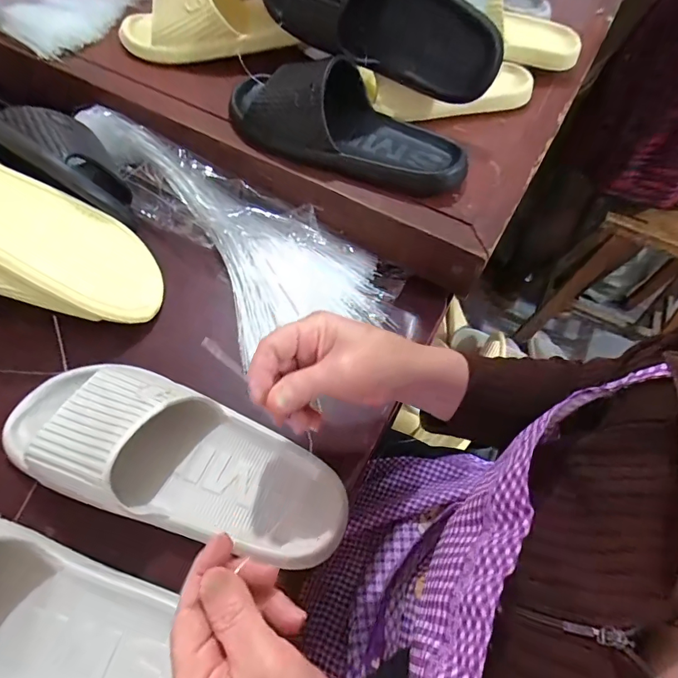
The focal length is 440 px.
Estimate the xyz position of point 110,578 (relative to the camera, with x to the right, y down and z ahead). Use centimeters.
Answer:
(-16.1, 16.9, 31.0)

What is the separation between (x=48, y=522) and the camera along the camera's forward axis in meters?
0.338

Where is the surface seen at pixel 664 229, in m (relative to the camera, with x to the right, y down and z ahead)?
(0.720, -0.242, 0.971)

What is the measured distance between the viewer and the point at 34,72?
55.0cm

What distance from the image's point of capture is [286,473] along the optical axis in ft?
1.175

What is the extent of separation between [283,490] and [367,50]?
460mm

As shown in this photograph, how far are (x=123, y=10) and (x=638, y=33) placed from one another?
0.809 meters

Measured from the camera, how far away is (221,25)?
51.7cm

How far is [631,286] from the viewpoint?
4.685 feet

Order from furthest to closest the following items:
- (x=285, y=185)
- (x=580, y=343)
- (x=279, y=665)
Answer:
(x=580, y=343), (x=285, y=185), (x=279, y=665)

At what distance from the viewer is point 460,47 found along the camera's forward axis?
43.3 centimetres

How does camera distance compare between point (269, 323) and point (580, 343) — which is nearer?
point (269, 323)

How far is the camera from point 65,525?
0.338 metres

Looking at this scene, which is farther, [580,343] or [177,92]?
[580,343]

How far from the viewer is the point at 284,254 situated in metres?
0.460

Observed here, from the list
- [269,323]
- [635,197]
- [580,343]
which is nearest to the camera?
[269,323]

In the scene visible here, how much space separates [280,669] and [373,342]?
0.189 meters

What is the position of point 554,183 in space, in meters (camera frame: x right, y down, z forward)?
(0.497, -0.358, 1.014)

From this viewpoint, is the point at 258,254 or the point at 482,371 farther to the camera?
the point at 258,254

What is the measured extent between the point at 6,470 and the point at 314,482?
0.252 meters

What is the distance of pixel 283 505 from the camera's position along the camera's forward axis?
34.6 cm

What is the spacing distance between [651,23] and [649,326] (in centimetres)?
83.2

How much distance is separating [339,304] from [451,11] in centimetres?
29.0
